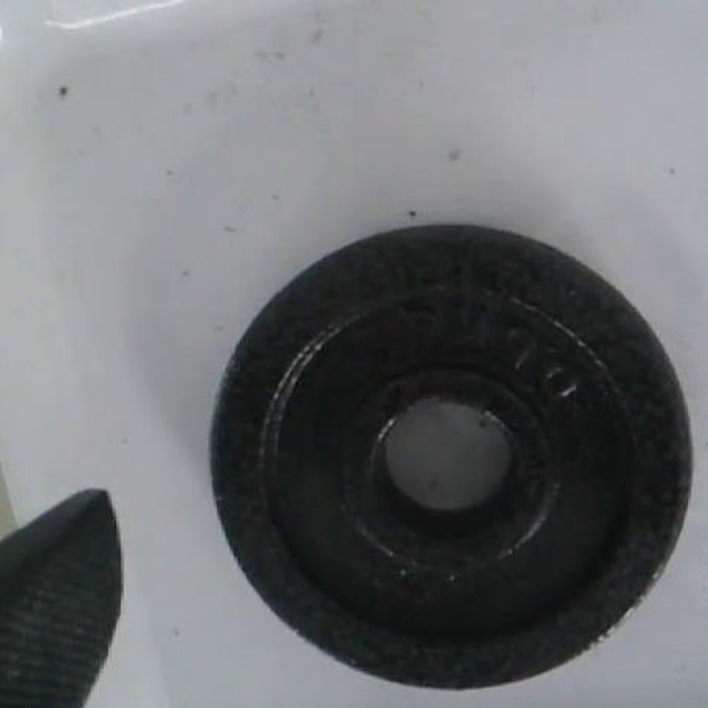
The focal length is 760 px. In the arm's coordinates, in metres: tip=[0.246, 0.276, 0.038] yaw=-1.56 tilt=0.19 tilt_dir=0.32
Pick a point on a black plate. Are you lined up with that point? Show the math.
Black plate: pixel (450, 456)
Spot straight below the gripper: (429, 466)
Offset right in the picture ≈ 0.004 m
Offset up in the picture ≈ 0.003 m
Picture right, in the arm's axes = (cos(yaw), sin(yaw)) = (cos(-1.56), sin(-1.56)) = (0.011, -1.000)
Picture up, in the arm's axes = (-sin(yaw), cos(yaw)) = (1.000, 0.011)
Move = offset right × picture right + offset up × picture up = 0.004 × (0.011, -1.000) + 0.003 × (1.000, 0.011) = (0.003, -0.004) m
Goal = tip + move = (0.246, 0.276) + (0.003, -0.004) = (0.249, 0.272) m
Length of the move = √(0.003² + (-0.004)²) = 0.005 m
Lined up (within 0.02 m)? 0.005 < 0.02, so yes
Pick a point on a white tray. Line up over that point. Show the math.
White tray: pixel (629, 124)
Spot straight below the gripper: (429, 466)
Offset right in the picture ≈ 0.036 m
Offset up in the picture ≈ 0.068 m
Picture right, in the arm's axes = (cos(yaw), sin(yaw)) = (cos(-1.56), sin(-1.56)) = (0.011, -1.000)
Picture up, in the arm's axes = (-sin(yaw), cos(yaw)) = (1.000, 0.011)
Move = offset right × picture right + offset up × picture up = 0.036 × (0.011, -1.000) + 0.068 × (1.000, 0.011) = (0.068, -0.035) m
Goal = tip + move = (0.246, 0.276) + (0.068, -0.035) = (0.314, 0.241) m
Length of the move = √(0.068² + (-0.035)²) = 0.076 m
Already lined up (within 0.02 m)? 0.076 ≥ 0.02, so no
